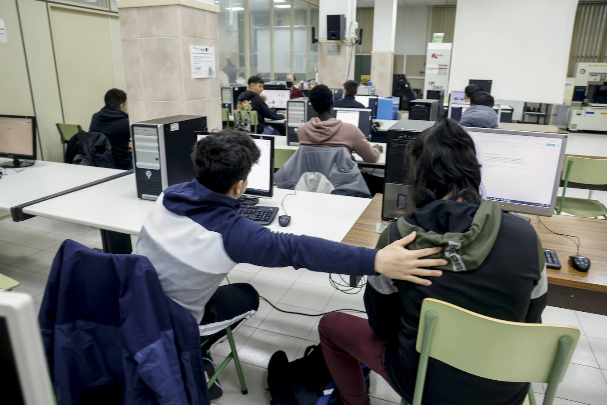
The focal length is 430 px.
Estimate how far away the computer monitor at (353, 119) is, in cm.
398.4
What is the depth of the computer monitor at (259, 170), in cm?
230.3
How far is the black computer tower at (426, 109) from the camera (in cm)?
442.2
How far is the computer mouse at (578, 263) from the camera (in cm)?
160.8
